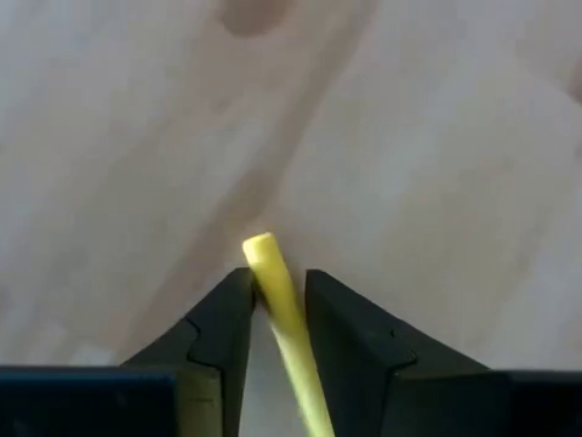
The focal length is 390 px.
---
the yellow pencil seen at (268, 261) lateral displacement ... Left by 0.2 inches.
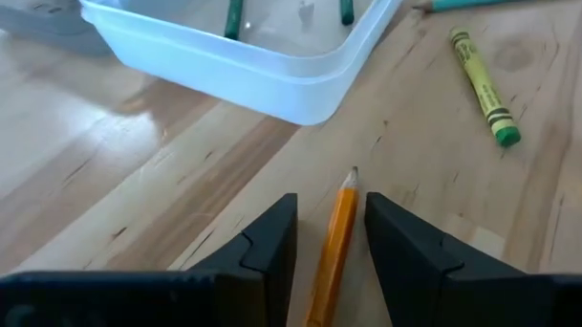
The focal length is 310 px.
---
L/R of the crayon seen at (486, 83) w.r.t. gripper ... Right.
